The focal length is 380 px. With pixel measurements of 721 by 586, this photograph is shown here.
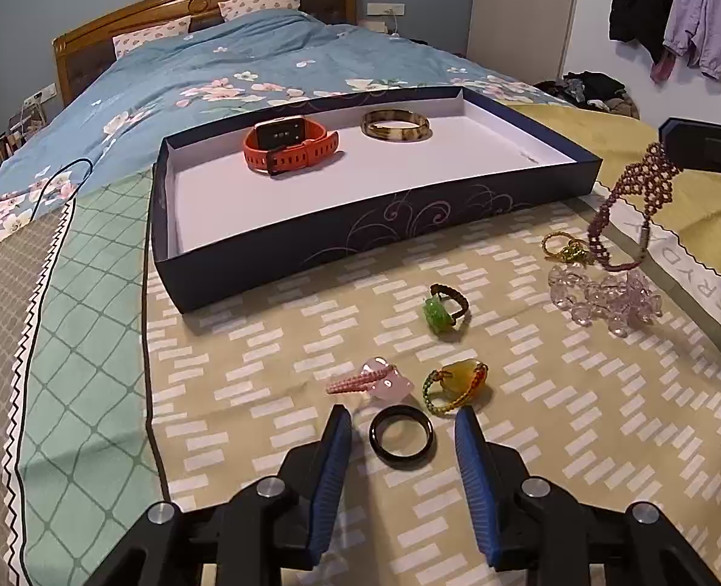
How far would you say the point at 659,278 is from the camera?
182 millimetres

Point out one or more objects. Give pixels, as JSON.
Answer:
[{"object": "purple beaded bracelet", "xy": [638, 199]}]

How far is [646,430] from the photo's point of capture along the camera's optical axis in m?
0.115

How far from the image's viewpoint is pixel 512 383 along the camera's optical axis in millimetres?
138

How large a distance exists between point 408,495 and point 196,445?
0.078m

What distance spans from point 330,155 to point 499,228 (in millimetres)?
143

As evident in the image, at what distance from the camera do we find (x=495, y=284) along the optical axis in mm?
178

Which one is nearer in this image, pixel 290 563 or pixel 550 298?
pixel 290 563

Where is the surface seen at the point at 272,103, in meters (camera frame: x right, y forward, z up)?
(-0.155, 0.569, 0.322)

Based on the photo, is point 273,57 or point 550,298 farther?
point 273,57

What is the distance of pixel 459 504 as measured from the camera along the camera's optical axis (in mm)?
105

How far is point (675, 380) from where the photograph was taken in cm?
13.0

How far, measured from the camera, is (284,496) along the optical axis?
7.3cm

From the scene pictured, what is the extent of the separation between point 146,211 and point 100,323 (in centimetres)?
11.0

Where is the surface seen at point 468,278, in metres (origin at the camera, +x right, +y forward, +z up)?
(0.053, 0.181, 0.008)

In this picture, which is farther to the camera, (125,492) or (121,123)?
(121,123)

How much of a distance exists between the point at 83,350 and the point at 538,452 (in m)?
0.213

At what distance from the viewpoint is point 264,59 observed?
1074mm
